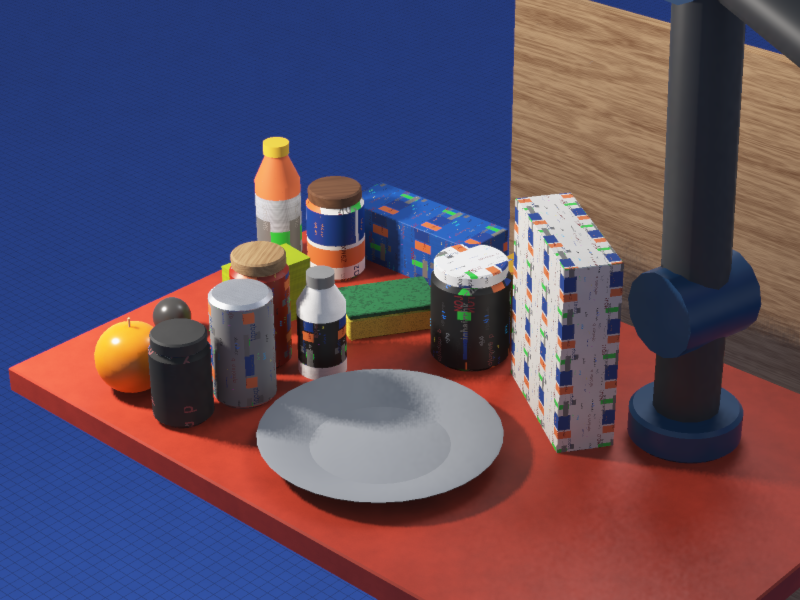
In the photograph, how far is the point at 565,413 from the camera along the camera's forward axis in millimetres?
1816

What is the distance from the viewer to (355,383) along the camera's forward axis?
192.9 cm

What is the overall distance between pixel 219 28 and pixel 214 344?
3.280 metres

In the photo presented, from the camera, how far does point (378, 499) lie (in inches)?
68.40

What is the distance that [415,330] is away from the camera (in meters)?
2.052

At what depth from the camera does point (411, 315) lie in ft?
6.699

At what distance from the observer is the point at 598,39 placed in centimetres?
238.9

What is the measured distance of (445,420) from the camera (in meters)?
1.880

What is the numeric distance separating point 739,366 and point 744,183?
25.9cm

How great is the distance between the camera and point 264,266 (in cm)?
191.7

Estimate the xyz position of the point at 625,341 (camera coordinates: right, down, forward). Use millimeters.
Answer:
(248, 46, 2033)

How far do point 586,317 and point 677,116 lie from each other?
0.215 metres

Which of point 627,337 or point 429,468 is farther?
point 627,337

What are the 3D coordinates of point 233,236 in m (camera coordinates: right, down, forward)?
(-0.354, -0.135, 3.938)

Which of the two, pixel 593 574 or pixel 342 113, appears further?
pixel 342 113

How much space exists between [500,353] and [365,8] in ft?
10.962

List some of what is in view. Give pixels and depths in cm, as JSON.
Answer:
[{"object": "box", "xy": [566, 321], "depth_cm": 176.6}]

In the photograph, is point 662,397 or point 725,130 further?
point 662,397
